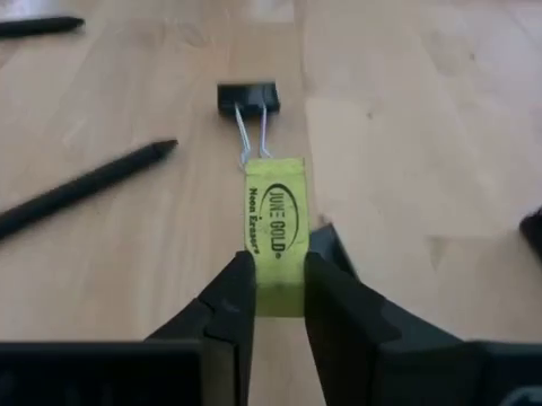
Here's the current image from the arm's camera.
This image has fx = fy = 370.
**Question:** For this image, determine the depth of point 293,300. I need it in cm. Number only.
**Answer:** 10.3

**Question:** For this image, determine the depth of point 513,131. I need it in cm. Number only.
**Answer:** 22.1

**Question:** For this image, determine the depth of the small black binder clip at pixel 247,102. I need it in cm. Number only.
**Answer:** 19.3

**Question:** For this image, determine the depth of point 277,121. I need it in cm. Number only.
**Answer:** 20.5

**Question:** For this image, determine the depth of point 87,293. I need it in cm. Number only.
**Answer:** 13.2

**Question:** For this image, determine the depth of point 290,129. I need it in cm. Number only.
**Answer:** 20.2

